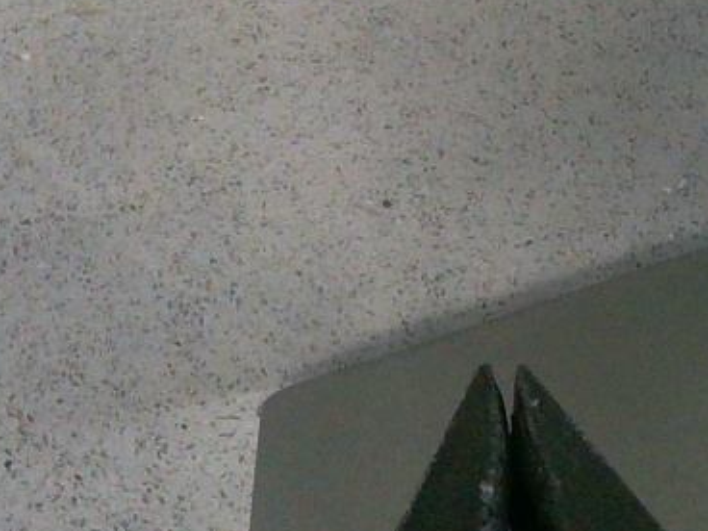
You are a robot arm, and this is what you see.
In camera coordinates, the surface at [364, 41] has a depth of 13 inches.
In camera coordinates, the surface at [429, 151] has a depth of 12 inches.
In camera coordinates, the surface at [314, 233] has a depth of 12 inches.
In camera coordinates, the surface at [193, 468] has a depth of 11 inches.
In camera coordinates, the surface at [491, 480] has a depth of 3 inches.
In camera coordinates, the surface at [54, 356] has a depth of 12 inches.
